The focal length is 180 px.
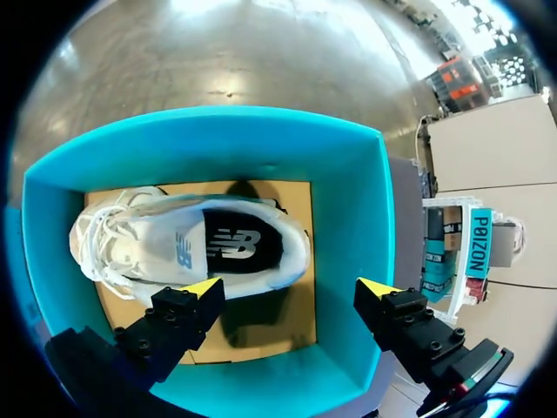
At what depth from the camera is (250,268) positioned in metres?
0.173

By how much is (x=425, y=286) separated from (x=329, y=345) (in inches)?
49.00

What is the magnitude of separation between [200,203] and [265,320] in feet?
0.646

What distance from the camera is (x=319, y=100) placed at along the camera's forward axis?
46.68 inches

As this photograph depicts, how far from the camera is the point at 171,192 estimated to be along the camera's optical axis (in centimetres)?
19.3

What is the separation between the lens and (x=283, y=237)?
12.9 cm

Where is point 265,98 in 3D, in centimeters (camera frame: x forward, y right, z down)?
(104.2, -17.1, -76.9)

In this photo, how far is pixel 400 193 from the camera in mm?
339

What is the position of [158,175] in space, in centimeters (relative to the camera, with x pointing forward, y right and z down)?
(15.5, -14.0, -4.1)

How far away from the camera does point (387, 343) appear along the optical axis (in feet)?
0.198

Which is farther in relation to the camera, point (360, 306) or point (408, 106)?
point (408, 106)

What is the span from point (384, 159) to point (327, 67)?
1.715m

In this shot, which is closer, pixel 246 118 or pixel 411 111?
pixel 246 118

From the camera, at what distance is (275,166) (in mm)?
185

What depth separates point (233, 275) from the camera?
0.521 feet

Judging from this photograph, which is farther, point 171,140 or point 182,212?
point 182,212

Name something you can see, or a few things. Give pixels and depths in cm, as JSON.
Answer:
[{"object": "shoe", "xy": [191, 249], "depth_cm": 12.1}]

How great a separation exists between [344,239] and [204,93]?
1233 mm
